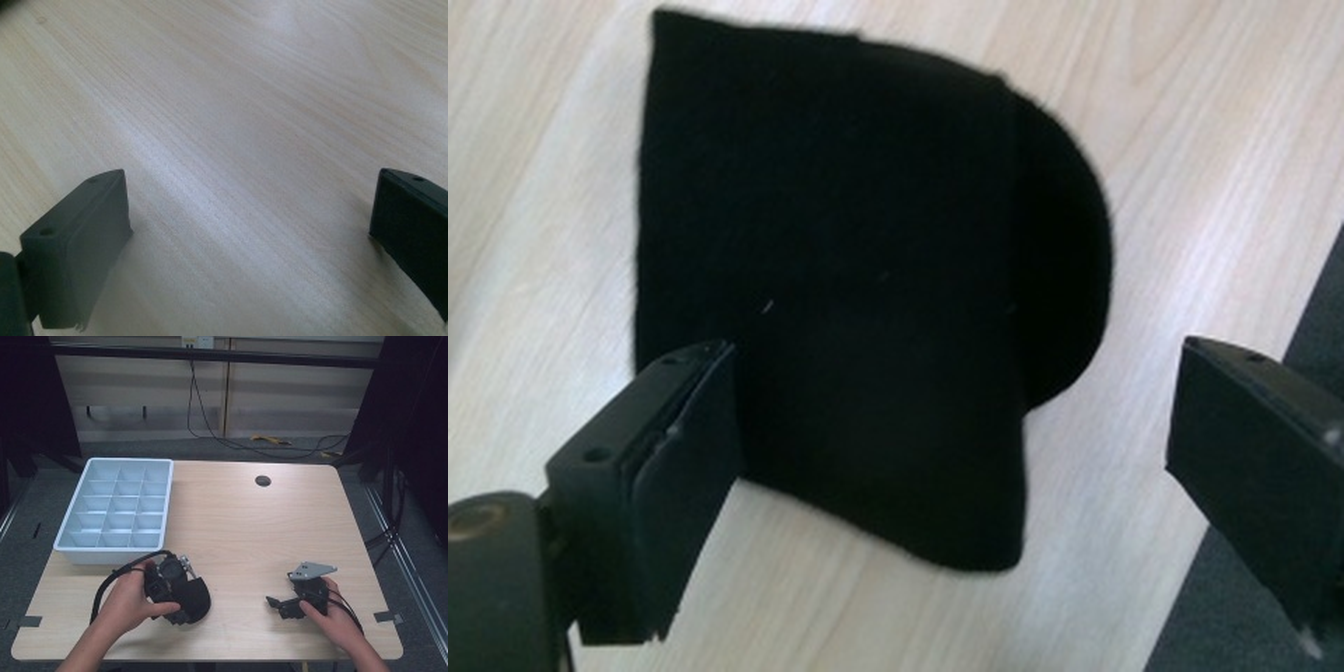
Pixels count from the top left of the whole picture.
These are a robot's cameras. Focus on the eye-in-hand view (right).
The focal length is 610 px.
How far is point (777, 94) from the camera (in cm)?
13.0
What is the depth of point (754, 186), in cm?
13.0
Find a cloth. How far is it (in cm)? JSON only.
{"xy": [863, 250], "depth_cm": 13.4}
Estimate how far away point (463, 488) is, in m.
0.135
